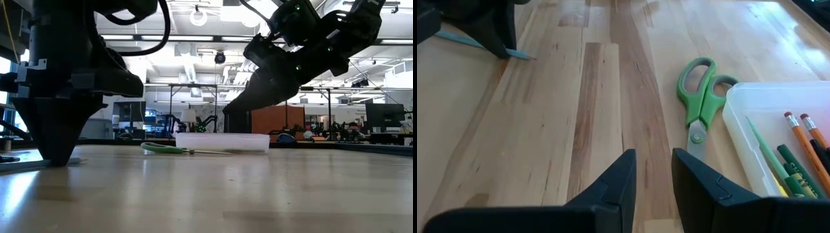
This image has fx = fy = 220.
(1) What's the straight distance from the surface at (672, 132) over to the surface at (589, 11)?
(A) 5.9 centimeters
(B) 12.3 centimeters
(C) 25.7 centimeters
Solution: (C) 25.7 centimeters
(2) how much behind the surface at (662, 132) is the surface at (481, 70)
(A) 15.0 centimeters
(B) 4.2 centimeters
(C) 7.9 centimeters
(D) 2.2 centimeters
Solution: (B) 4.2 centimeters
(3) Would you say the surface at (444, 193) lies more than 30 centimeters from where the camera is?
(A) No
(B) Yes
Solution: (A) No
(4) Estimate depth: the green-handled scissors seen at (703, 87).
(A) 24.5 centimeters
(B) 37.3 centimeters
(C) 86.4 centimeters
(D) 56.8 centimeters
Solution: (A) 24.5 centimeters
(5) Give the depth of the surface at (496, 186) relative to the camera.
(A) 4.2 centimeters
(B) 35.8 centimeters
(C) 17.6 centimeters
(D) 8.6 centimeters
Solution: (C) 17.6 centimeters
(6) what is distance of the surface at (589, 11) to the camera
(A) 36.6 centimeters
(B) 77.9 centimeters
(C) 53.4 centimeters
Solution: (A) 36.6 centimeters
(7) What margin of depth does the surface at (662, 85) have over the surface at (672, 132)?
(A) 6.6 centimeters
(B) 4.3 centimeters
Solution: (B) 4.3 centimeters
